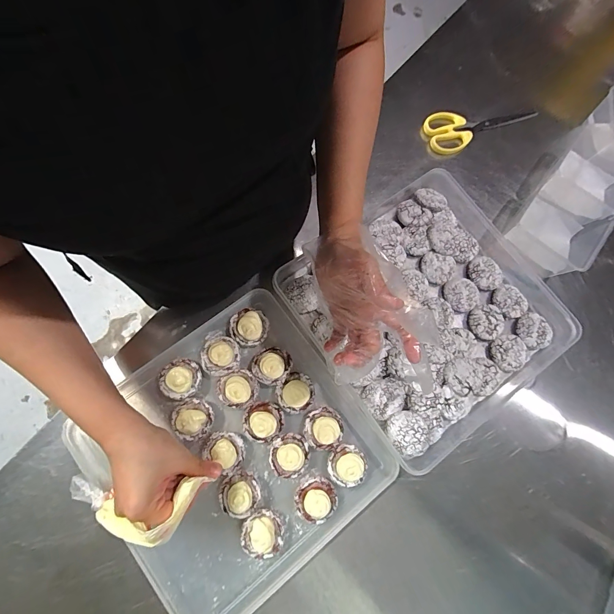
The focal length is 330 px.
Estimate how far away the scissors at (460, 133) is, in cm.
53.1
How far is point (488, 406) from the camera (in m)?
0.42
